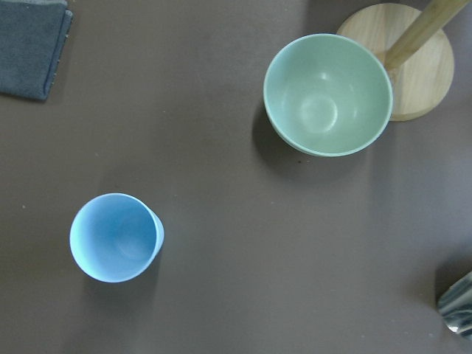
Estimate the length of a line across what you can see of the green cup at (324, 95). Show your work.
Real size ~ 13.5 cm
Opposite edges: (263, 95), (392, 95)
Apparent size = 392 - 263 = 129 px
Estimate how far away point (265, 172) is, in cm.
39.6
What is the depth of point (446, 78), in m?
0.410
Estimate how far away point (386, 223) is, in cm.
39.0
